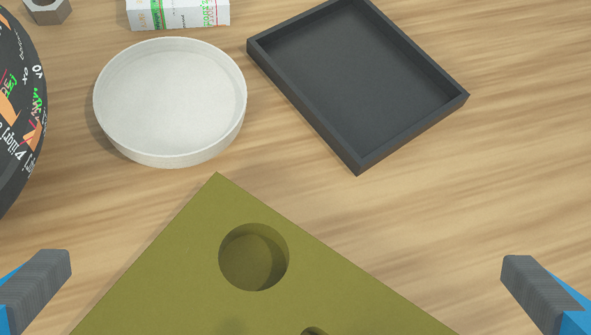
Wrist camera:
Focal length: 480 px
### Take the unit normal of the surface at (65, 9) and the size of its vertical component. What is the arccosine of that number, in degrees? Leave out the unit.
90

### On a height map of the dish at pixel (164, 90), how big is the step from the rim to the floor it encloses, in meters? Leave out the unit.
0.012

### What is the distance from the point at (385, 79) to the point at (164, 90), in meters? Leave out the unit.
0.153

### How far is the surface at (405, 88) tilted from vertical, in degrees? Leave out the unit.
90

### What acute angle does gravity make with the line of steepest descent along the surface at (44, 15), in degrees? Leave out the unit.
0

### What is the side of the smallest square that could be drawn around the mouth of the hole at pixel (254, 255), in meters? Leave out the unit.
0.037

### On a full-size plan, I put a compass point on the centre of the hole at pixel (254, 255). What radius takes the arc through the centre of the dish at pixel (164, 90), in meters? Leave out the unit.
0.120

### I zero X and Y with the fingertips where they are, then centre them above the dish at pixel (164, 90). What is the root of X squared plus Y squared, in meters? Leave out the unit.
0.165

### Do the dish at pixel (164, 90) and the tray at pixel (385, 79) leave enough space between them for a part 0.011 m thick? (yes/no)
yes

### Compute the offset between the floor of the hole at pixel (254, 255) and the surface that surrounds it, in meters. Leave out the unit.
0.017

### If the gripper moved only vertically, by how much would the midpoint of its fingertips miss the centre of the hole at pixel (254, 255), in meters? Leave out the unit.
0.047

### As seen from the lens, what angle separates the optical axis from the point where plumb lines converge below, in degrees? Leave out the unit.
30

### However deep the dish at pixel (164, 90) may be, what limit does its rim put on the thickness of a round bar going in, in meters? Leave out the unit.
0.091

